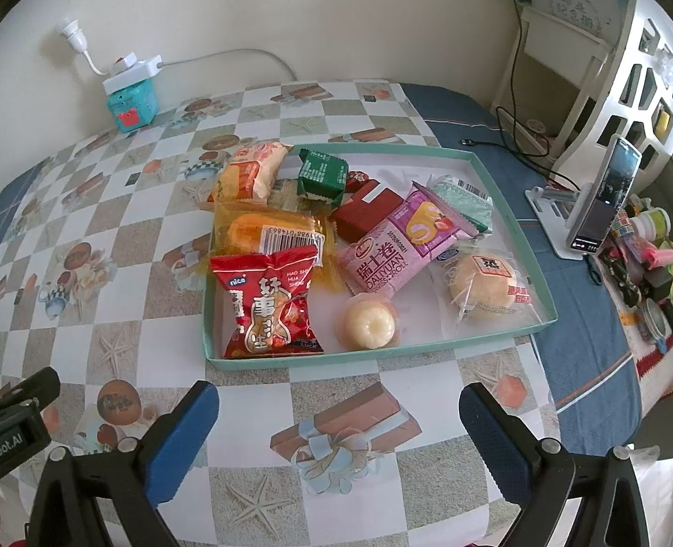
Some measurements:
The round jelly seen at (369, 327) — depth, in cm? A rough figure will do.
About 18cm
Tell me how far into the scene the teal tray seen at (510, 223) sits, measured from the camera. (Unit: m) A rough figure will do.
About 0.27m
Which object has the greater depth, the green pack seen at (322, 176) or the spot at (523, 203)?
The spot at (523, 203)
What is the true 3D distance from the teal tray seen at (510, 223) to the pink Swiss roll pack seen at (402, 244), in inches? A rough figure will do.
About 6in
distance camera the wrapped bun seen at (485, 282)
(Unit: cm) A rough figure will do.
About 19cm
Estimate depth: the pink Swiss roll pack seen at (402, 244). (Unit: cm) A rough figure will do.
About 21cm
